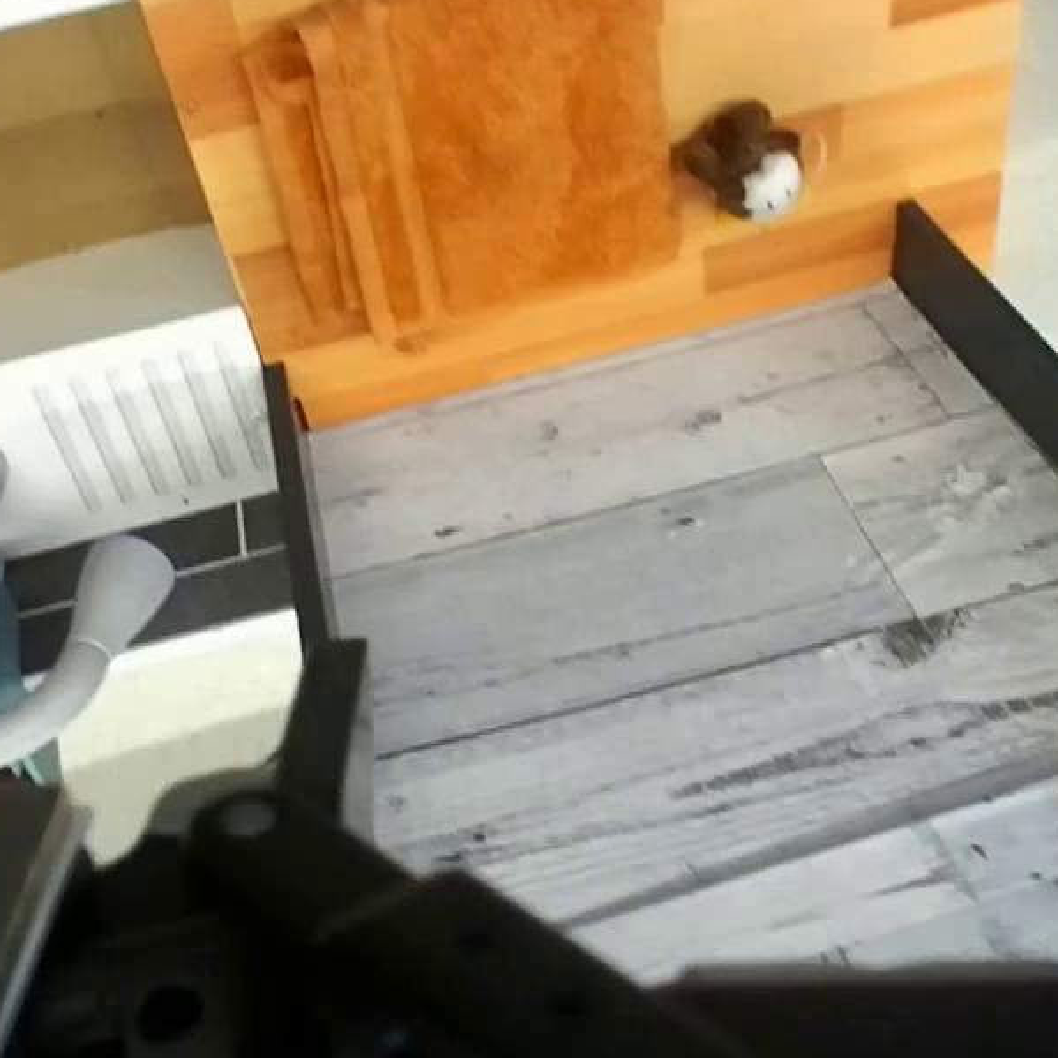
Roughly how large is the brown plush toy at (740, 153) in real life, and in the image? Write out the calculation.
True span: about 5.9 cm
Edge pixels: (707, 120), (792, 205)
Apparent span = sqrt((792 - 707)^2 + (205 - 120)^2) = 120 px
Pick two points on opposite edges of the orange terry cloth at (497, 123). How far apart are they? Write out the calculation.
True span: about 11.8 cm
Edge pixels: (409, 140), (660, 92)
Apparent span = sqrt((660 - 409)^2 + (140 - 92)^2) = 256 px
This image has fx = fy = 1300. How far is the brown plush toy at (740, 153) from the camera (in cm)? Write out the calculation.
Depth = focal length * true span / apparent span = 1300 * 5.9 / 120 = 63.9 cm
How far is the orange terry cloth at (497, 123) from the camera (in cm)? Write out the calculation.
Depth = focal length * true span / apparent span = 1300 * 11.8 / 256 = 59.9 cm
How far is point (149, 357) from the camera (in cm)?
63.7
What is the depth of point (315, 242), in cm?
61.4
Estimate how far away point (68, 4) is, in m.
0.547
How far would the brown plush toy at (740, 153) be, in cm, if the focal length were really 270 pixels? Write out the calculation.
Depth = focal length * true span / apparent span = 270 * 5.9 / 120 = 13.3 cm
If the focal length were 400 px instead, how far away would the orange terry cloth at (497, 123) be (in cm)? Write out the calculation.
Depth = focal length * true span / apparent span = 400 * 11.8 / 256 = 18.4 cm
